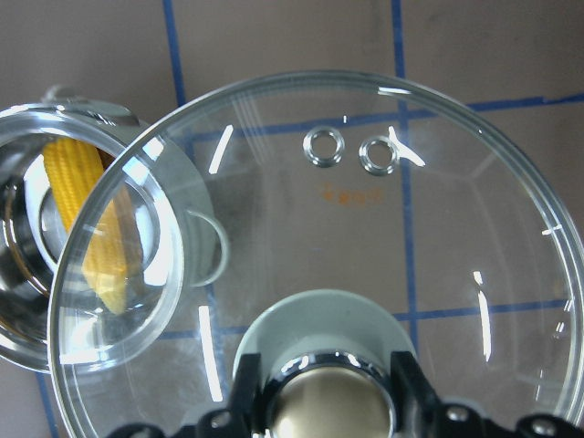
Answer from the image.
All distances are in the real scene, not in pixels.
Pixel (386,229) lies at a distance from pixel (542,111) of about 0.214 m.
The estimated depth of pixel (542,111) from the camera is 0.464 m.
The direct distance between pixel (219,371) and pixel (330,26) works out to 0.363 m.
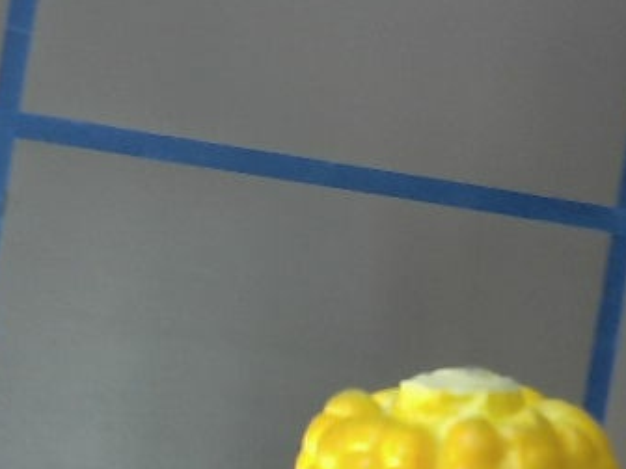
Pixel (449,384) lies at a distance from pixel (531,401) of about 0.012 m.
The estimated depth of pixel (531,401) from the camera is 0.122 m.
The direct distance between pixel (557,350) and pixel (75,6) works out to 0.221 m.
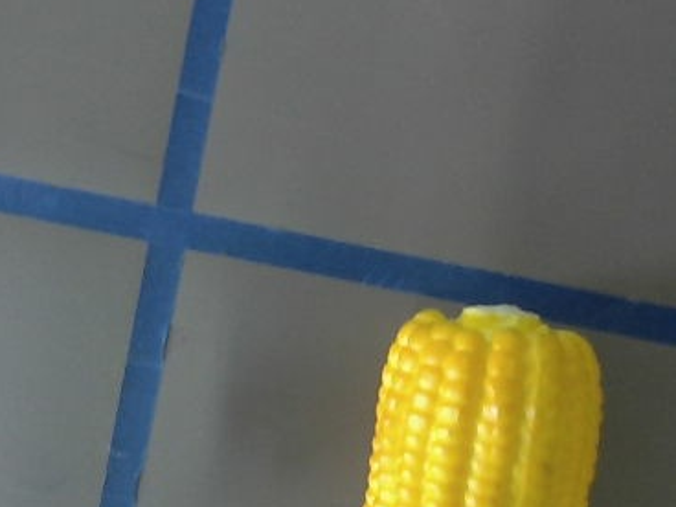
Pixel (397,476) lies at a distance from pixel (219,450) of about 0.058 m.
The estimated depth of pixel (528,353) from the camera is 0.185 m.
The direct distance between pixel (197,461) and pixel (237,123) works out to 0.091 m.
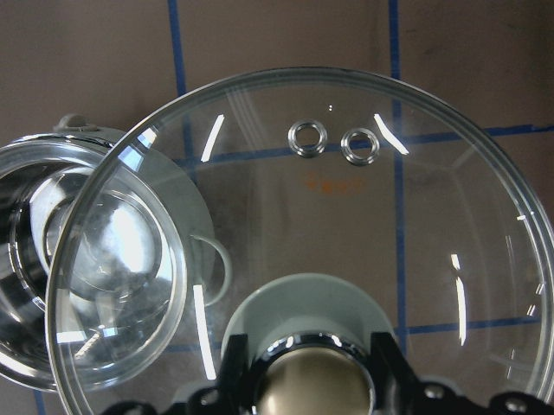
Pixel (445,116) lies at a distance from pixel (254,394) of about 0.140 m.
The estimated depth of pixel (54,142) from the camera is 0.342 m.
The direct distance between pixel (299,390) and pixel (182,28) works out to 0.424 m.
